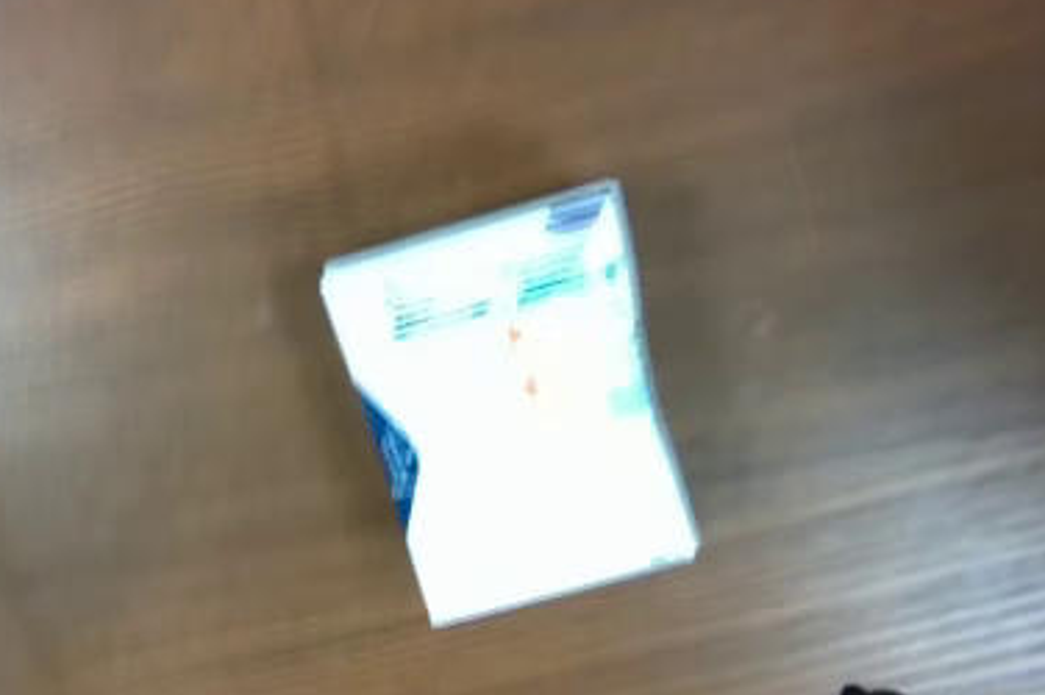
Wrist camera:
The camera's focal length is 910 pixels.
> how long is the thing, the white Panadol box
Answer in a sentence.
At its longest, the white Panadol box measures roughly 110 mm.
> how wide the white Panadol box is? Answer in a sentence.
The true width of the white Panadol box is 76 mm.
> Say the depth of the white Panadol box. Answer in a sentence.
The image puts the white Panadol box at a depth of 239 mm.
